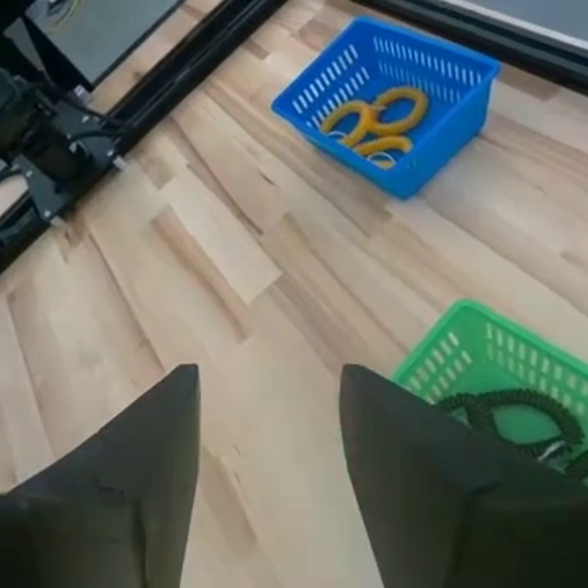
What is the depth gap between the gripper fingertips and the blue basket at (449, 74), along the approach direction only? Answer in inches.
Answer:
13.9 inches along the approach axis.
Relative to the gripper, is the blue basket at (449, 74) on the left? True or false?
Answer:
false
